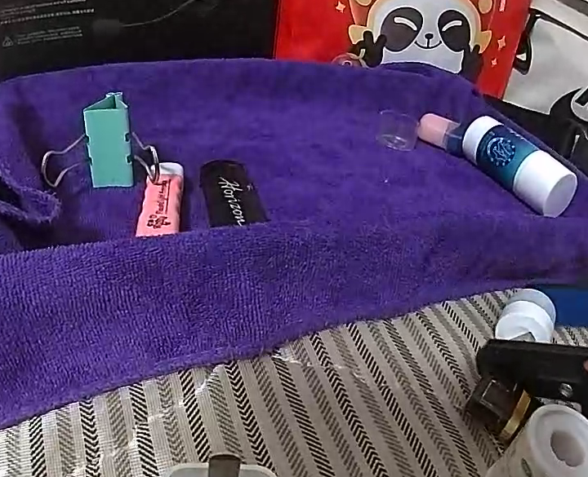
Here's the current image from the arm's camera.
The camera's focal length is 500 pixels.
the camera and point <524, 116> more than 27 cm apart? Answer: Yes
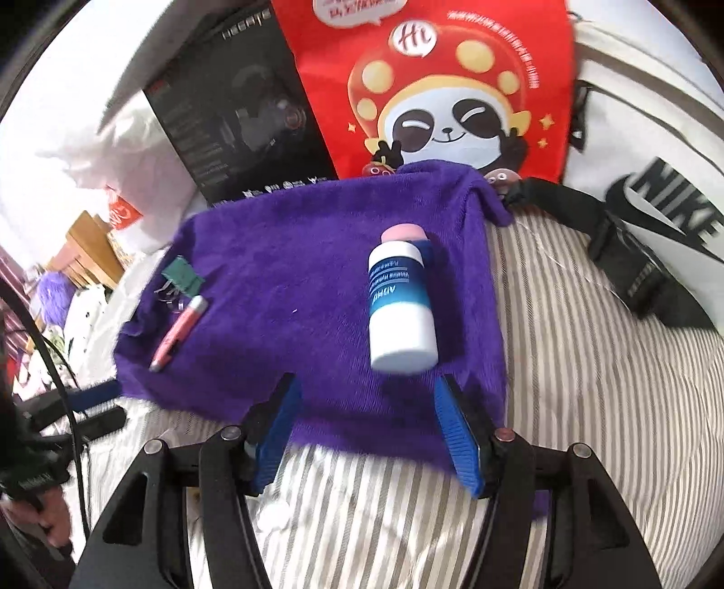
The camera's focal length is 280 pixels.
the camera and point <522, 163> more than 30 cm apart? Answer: No
